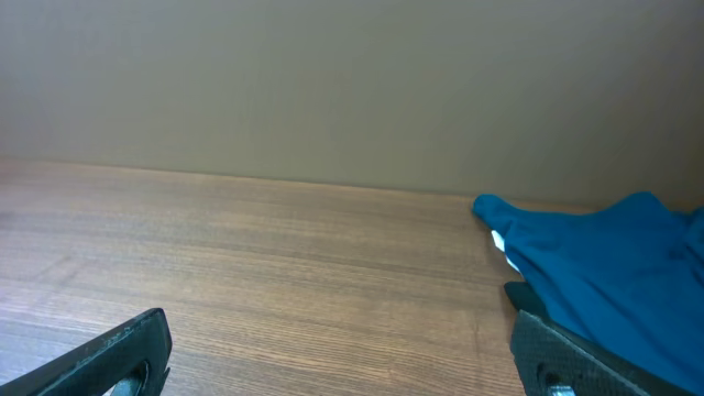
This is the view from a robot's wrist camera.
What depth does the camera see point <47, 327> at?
0.331 metres
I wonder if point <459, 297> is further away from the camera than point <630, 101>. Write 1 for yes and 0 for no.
0
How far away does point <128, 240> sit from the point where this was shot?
0.467 metres
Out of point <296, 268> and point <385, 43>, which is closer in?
Point <296, 268>
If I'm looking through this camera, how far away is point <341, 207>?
0.562 metres
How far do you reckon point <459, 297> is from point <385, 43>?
0.356 metres
